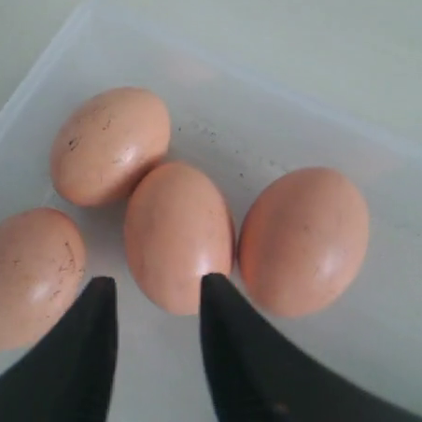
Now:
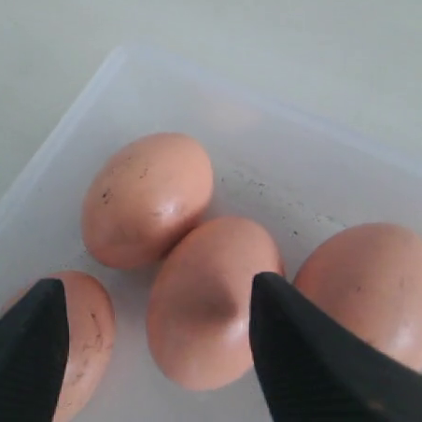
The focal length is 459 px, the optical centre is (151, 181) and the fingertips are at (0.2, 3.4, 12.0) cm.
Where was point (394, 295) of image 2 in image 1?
[325, 231]
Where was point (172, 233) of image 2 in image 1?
[132, 177]
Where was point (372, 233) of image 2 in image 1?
[308, 178]
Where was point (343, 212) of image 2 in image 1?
[283, 157]
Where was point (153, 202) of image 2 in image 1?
[115, 151]
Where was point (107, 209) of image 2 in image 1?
[73, 156]
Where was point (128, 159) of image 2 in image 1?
[93, 110]
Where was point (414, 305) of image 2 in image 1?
[341, 238]
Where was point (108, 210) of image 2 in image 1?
[74, 157]
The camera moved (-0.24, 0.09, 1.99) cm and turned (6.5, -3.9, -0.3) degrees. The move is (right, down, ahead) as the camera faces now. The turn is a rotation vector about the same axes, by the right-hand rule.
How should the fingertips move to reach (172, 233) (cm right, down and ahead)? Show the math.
Match in image 1: (132, 177)
Lens distortion: small
Corrected for the turn = (132, 177) rotated by (-6.5, 3.9, 0.3) degrees = (163, 229)
Disparity in x = 163 - 172 = -9 px, too small to triangulate
Estimated depth ≈ 15.7 cm
Right of the camera = (x - centre x) · depth / focal length = (172 - 151) · 15.7 / 459 = 0.7 cm
Down from the camera = (y - centre y) · depth / focal length = (233 - 181) · 15.7 / 459 = 1.8 cm
From the fingertips = (right, down, depth) - fingertips = (0.7, 1.8, 15.7) - (0.2, 3.4, 12.0) = (0.5, -1.6, 3.7) cm
Between the fingers? no
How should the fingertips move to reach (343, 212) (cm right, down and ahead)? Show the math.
Match in image 1: (283, 157)
Lens distortion: small
Corrected for the turn = (283, 157) rotated by (-6.5, 3.9, 0.3) degrees = (318, 210)
Disparity in x = 318 - 343 = -25 px
Pixels from centre = 318 - 151 = 167 px
Depth = (focal length · move right - pixels from centre · move ahead) / disparity = (459 · (-0.24) - 167 · 1.99) / (-25) = (-110.16 - 332.33) / (-25) = -442.49 / (-25) = 17.7 cm
Right of the camera = (x - centre x) · depth / focal length = (343 - 151) · 17.7 / 459 = 7.4 cm
Down from the camera = (y - centre y) · depth / focal length = (212 - 181) · 17.7 / 459 = 1.2 cm
From the fingertips = (right, down, depth) - fingertips = (7.4, 1.2, 17.7) - (0.2, 3.4, 12.0) = (7.2, -2.2, 5.7) cm
Between the fingers? no
